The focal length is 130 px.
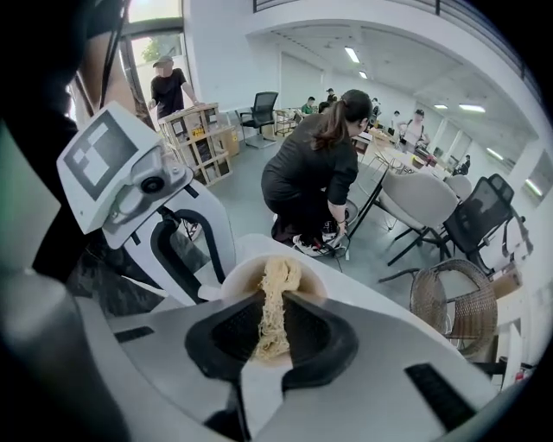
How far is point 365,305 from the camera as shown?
0.15m

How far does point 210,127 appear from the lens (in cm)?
107.6

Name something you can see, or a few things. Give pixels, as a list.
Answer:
- cup [251,271]

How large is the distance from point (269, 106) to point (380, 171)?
7.067 ft

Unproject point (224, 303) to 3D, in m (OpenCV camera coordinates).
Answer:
(-0.033, 0.050, 0.073)

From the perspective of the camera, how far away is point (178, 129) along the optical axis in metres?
0.86

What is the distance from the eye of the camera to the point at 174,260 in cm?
10.6

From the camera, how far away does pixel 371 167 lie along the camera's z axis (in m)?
1.83

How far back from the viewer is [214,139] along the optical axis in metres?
1.19

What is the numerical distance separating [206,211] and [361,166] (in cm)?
244.6

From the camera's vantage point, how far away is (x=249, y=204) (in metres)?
1.27

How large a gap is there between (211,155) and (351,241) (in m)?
1.65

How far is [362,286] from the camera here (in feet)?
0.56

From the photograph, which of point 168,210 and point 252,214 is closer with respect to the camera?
point 168,210

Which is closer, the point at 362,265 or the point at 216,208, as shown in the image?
the point at 216,208

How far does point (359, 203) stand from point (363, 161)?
1.26m

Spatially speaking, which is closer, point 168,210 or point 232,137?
point 168,210

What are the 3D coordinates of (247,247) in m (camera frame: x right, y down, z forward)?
(-0.048, 0.037, 0.209)
